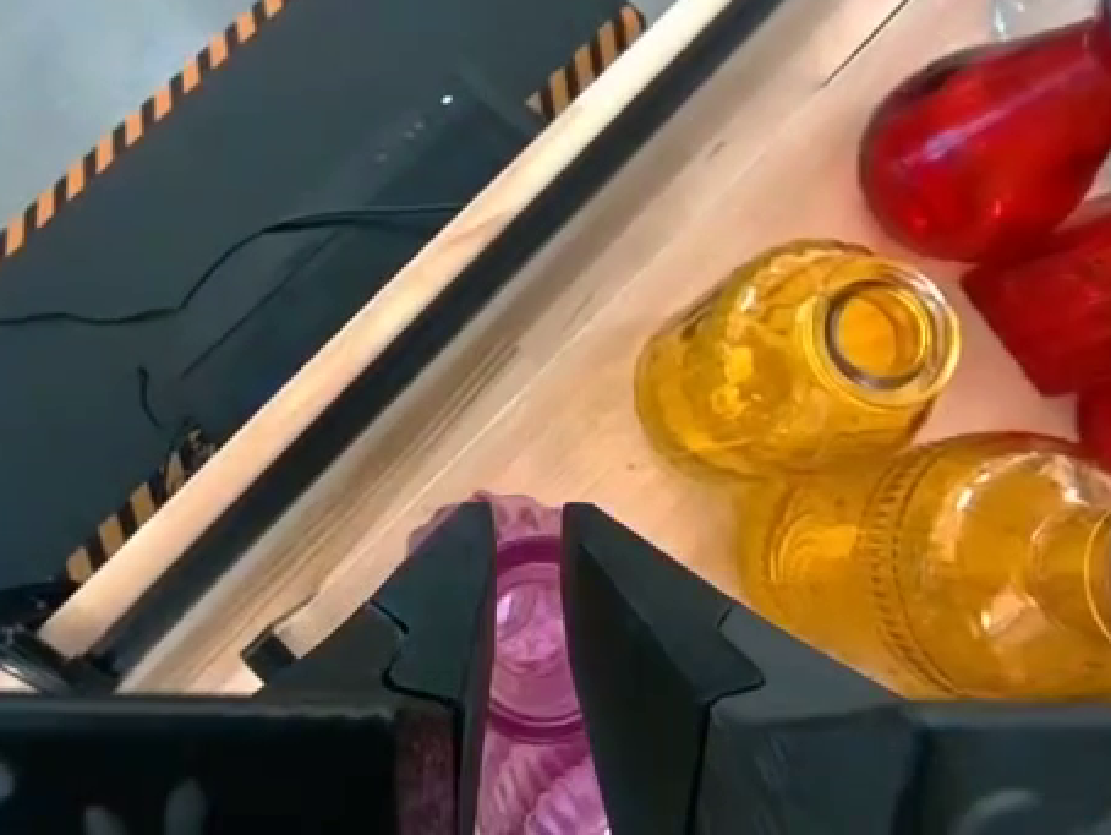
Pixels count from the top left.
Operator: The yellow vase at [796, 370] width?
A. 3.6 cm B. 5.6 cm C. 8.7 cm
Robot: B.
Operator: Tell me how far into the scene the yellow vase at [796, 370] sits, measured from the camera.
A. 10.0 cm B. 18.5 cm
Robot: B.
